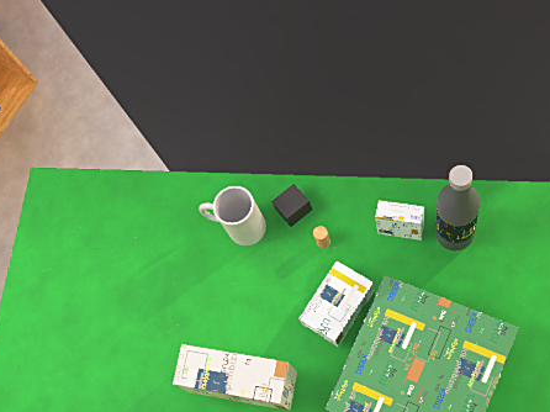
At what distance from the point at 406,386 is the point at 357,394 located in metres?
0.071

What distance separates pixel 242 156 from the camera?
207.8 centimetres

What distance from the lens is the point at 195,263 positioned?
1.319m

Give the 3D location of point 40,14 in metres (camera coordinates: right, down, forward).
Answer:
(-0.815, -0.664, 2.672)

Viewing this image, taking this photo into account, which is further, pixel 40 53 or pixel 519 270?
pixel 40 53

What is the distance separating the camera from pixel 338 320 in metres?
1.189

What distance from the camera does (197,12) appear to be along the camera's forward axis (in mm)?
1481

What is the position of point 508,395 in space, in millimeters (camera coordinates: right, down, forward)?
(348, 283, 1148)

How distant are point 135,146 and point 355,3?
1172mm

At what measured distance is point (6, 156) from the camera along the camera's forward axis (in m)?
2.483

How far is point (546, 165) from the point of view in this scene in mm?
1930

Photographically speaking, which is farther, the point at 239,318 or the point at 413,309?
the point at 239,318

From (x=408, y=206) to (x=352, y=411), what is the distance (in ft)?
1.073

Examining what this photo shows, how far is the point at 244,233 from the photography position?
1.262 m

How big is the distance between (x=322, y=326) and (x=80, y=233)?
488 millimetres

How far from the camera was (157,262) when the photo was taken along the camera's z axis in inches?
52.49

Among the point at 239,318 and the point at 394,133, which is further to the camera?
the point at 394,133

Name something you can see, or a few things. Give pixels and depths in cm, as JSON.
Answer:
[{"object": "box", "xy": [400, 220], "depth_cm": 119.7}, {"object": "mug", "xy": [233, 211], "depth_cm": 131.9}, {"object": "block", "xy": [292, 205], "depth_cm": 128.1}, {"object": "bottle", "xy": [458, 210], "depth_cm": 110.2}]
